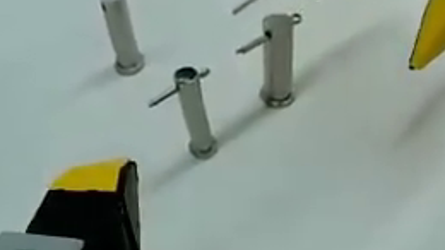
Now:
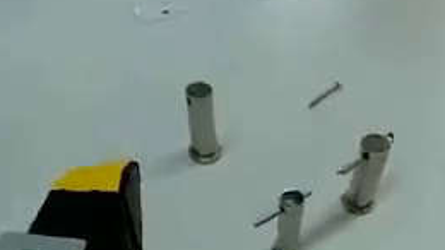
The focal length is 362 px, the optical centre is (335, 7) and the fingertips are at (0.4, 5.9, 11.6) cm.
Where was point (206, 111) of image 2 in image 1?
[121, 17]
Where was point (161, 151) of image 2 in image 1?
[90, 71]
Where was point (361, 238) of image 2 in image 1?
[280, 129]
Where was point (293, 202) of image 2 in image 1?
[187, 80]
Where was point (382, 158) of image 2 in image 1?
[287, 36]
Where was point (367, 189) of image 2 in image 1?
[280, 76]
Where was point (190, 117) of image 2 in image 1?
[109, 28]
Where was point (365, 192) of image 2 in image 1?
[279, 81]
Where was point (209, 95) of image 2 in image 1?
[123, 1]
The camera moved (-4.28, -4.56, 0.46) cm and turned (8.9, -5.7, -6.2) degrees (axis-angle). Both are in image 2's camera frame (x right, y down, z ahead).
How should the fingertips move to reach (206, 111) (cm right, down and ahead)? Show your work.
Same point in image 1: (121, 17)
Lens distortion: too large to triangulate
Depth ≈ 23.7 cm
Right of the camera ≈ -9.1 cm
Down from the camera ≈ 7.3 cm
Offset = (right, down, depth) - fingertips = (-9.1, 7.3, 23.7) - (0.4, 5.9, 11.6) = (-9.5, 1.4, 12.1) cm
Between the fingers? no
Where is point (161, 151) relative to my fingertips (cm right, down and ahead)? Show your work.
Same point in image 1: (90, 71)
Lens distortion: too large to triangulate
Depth ≈ 24.9 cm
Right of the camera ≈ -13.9 cm
Down from the camera ≈ 11.5 cm
Offset = (right, down, depth) - fingertips = (-13.9, 11.5, 24.9) - (0.4, 5.9, 11.6) = (-14.3, 5.6, 13.3) cm
Between the fingers? no
